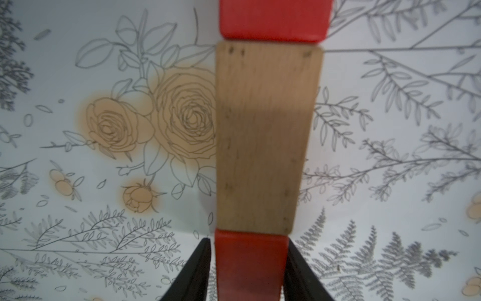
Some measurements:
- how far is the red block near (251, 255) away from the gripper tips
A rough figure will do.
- 3 cm
